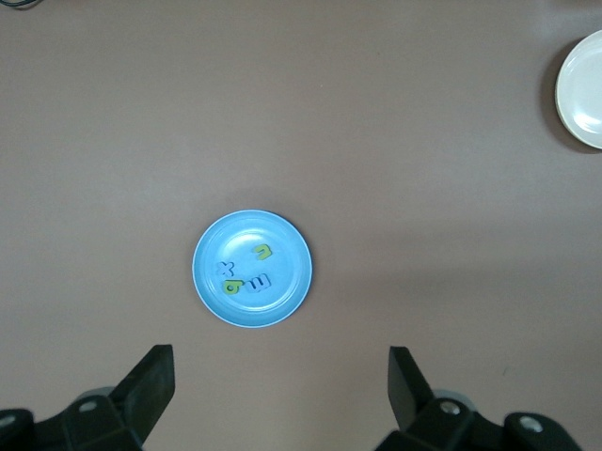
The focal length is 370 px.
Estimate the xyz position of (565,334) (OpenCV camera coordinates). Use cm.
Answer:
(47.1, 19.0, 65.0)

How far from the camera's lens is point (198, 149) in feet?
2.04

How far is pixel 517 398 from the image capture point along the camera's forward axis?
65.6 cm

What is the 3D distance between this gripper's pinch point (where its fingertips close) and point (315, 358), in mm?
510

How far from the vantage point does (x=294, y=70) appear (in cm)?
61.5

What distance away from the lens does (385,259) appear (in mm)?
636

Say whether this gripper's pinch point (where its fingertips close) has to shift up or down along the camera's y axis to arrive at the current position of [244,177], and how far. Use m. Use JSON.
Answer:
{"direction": "up", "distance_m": 0.152}

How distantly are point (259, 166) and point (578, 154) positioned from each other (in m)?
0.56

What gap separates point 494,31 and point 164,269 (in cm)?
69.9

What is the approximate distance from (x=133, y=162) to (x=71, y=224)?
153 mm

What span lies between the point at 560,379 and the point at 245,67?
30.89 inches

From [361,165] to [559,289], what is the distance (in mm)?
418

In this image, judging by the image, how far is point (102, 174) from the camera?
0.62 metres

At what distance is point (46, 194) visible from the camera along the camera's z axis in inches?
24.44

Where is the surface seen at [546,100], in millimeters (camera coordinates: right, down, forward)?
(421, -224, 625)

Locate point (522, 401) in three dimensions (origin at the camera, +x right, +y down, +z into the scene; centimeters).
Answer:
(39.7, 31.3, 65.6)

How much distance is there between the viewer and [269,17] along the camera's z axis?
0.61m

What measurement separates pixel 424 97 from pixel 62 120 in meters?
0.62

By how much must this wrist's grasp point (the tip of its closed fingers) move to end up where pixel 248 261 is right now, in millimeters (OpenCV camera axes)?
(-85, -7, 463)

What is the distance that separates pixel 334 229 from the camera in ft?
2.07

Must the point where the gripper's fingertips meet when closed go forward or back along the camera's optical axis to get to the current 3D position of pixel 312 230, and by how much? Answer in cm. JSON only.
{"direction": "forward", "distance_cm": 46.7}

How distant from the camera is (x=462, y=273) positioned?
640mm
